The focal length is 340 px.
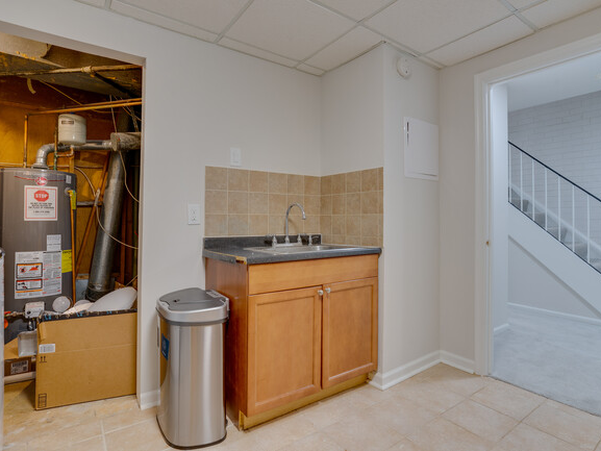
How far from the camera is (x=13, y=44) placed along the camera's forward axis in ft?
7.31

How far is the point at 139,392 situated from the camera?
2077mm

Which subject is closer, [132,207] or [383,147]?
[383,147]

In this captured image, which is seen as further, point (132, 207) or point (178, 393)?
point (132, 207)

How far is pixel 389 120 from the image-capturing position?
2.34 meters

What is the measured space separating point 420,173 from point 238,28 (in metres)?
1.60

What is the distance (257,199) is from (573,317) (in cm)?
389

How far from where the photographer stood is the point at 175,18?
2.02 meters

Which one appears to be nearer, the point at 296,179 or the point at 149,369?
the point at 149,369

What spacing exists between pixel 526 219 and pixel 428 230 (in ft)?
8.11

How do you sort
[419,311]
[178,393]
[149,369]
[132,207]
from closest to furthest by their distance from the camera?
[178,393] < [149,369] < [419,311] < [132,207]

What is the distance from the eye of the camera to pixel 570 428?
5.80 feet

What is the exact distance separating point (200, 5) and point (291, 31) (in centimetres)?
56

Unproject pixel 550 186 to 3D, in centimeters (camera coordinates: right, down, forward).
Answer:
(347, -53, 462)

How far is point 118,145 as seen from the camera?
2.62 metres

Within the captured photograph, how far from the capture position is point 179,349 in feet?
5.50

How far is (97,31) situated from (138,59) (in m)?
0.23

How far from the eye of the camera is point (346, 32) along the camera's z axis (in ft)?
7.13

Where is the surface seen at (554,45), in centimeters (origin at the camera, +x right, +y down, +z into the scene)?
(158, -112, 208)

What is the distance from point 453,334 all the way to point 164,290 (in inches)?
84.3

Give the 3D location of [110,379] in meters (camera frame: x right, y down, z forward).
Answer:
(-1.16, 0.95, 2.13)

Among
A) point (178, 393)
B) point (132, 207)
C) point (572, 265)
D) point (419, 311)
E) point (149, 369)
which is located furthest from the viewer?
point (572, 265)

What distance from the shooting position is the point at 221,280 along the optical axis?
6.78 feet
